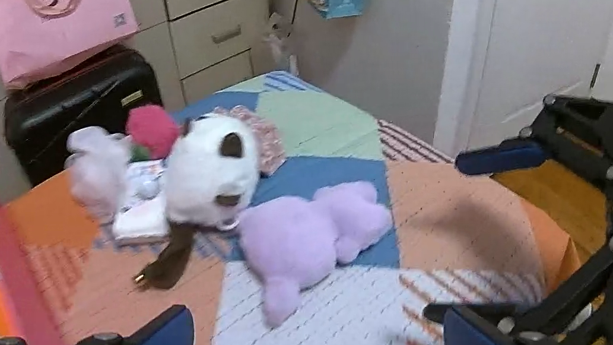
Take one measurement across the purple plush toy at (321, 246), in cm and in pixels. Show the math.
Physical span ≈ 9.8 cm
Edge pixels: (253, 270), (392, 223)
Span in pixels = √((392 - 253)² + (270 - 223)²) = 147 px
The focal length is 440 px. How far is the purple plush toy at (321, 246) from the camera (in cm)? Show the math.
Distance = focal length · physical span / span in pixels = 440 · 9.8 / 147 = 29.3 cm
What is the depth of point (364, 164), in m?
0.38
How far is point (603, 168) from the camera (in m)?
0.17
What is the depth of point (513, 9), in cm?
88.8
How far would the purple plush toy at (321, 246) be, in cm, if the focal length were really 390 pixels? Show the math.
Distance = focal length · physical span / span in pixels = 390 · 9.8 / 147 = 26.0 cm
